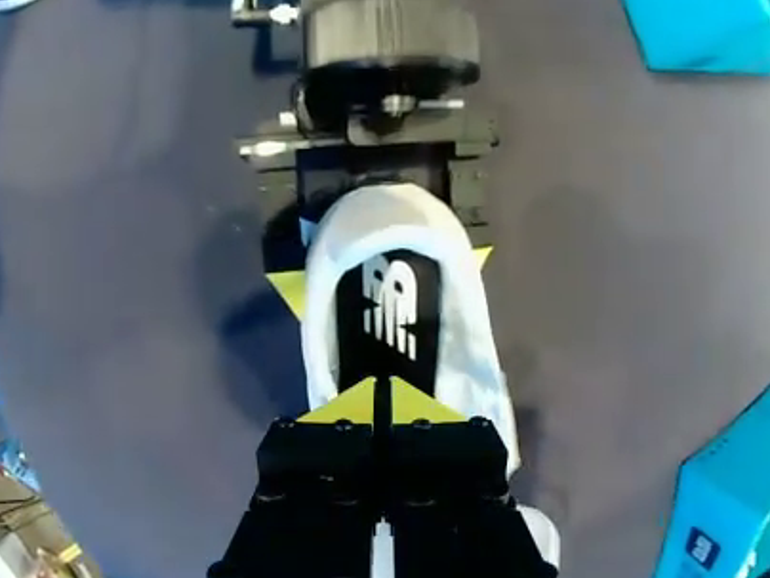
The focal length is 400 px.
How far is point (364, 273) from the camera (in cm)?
21.3
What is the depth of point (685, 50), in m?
0.230
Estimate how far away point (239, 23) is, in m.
0.173
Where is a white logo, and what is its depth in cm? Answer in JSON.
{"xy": [389, 283], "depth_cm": 21.3}
